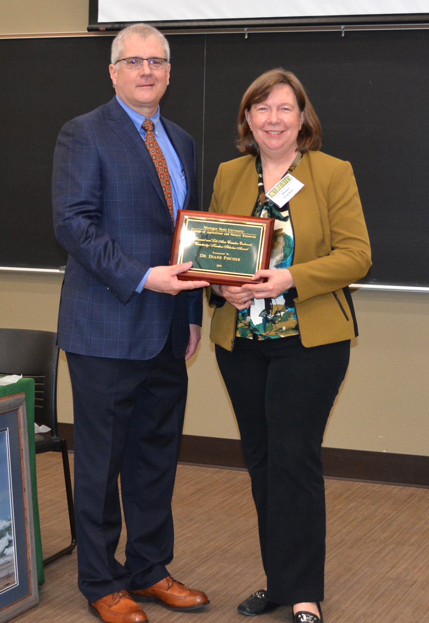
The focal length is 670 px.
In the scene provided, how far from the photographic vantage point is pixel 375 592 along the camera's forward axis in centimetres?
267

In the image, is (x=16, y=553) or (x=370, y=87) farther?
(x=370, y=87)

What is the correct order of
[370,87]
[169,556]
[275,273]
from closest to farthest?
[275,273]
[169,556]
[370,87]

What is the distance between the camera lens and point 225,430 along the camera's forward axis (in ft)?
14.1

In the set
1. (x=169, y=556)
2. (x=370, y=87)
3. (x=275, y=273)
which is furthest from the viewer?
(x=370, y=87)

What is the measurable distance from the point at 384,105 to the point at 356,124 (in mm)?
184

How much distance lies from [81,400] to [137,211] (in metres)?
0.70

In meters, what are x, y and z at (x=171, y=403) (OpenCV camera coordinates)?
(-0.16, 0.35, 2.55)

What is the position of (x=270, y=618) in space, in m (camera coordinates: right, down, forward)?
(0.21, 1.13, 2.47)

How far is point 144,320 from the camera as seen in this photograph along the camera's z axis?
7.75ft

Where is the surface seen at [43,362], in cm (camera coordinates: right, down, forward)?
(-77, 23, 304)

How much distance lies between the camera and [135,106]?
2.37 metres

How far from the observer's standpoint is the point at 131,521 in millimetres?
2562

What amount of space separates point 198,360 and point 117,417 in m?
1.94

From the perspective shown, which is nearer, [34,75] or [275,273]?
[275,273]

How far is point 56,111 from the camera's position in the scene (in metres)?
4.27

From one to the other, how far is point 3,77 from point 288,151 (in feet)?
8.93

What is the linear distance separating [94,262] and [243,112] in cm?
76

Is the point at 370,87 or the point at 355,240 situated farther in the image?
the point at 370,87

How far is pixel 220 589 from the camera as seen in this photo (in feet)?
8.86

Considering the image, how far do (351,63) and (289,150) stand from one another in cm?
172

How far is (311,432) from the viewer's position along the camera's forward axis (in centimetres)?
233

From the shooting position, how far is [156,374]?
2.47 metres
